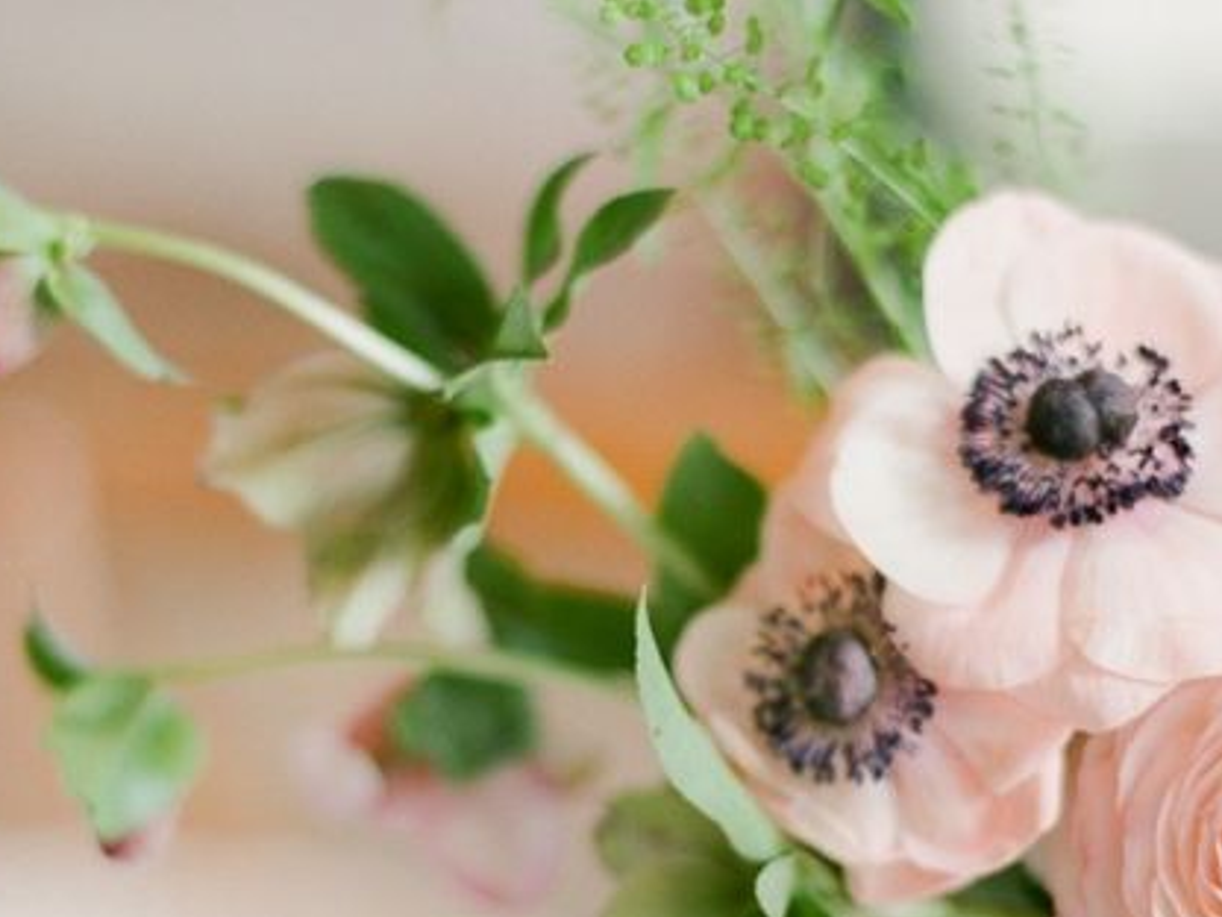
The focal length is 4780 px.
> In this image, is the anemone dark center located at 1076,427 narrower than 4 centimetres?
yes
